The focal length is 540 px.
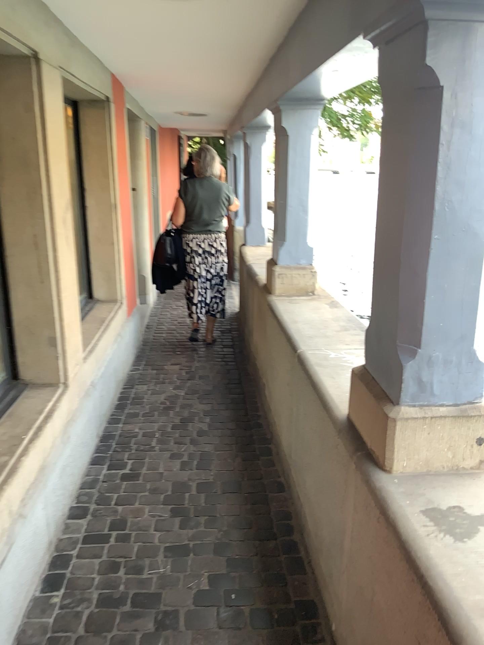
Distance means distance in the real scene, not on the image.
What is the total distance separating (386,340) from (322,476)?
0.64m

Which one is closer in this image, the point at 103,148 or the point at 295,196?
the point at 295,196

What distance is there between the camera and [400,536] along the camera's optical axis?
45.9 inches

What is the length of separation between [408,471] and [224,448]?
1637 millimetres

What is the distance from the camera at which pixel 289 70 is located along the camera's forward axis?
2.40 meters

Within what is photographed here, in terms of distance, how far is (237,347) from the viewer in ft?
14.8

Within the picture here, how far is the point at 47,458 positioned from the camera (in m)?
2.18

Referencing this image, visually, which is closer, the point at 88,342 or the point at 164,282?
the point at 88,342

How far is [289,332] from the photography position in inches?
101

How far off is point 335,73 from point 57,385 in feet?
5.67

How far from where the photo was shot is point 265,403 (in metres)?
3.03

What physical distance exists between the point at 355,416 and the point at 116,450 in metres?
1.67

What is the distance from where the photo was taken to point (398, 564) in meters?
1.15

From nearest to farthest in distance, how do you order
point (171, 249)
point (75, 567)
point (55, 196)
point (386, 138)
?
point (386, 138) → point (75, 567) → point (55, 196) → point (171, 249)

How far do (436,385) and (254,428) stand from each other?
1896 mm

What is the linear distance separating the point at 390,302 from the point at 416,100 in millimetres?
472

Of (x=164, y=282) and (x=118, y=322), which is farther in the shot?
(x=164, y=282)

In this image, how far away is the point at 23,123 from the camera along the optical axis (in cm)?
213

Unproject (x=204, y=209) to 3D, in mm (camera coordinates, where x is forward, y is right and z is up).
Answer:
(4312, -295, 853)

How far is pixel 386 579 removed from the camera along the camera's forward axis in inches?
48.5

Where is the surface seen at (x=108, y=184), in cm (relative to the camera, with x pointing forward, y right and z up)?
(383, -94, 94)

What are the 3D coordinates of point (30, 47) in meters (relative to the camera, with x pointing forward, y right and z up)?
(2.08, -0.81, 1.03)

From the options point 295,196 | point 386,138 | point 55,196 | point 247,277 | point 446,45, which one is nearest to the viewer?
point 446,45
